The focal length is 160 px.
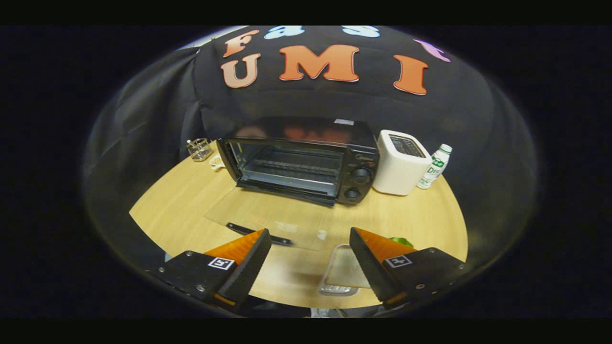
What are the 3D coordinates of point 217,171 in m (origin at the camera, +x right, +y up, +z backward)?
(-0.388, 0.034, -0.577)

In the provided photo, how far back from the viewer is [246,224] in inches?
14.31

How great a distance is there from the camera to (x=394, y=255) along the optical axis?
84mm

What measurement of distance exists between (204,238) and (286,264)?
243 mm

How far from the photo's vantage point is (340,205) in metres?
0.403

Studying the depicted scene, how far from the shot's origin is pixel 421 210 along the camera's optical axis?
0.355m

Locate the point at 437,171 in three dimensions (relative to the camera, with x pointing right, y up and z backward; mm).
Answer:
(375, 22, -348)

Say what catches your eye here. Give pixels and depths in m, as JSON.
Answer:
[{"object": "pale wood-grain tabletop", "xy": [191, 210], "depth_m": 0.402}]

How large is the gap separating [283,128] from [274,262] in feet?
1.173

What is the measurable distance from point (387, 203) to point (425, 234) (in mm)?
152

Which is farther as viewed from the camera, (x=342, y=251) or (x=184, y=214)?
(x=184, y=214)

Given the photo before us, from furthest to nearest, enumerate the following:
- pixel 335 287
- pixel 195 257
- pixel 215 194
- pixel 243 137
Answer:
pixel 215 194 → pixel 243 137 → pixel 335 287 → pixel 195 257

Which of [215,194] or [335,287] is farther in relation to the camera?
[215,194]

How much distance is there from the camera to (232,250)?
0.321 feet

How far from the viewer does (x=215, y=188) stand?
1.600ft

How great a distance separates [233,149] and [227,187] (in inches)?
7.34

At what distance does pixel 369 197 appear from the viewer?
414 mm

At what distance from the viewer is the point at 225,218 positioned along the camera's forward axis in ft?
1.245
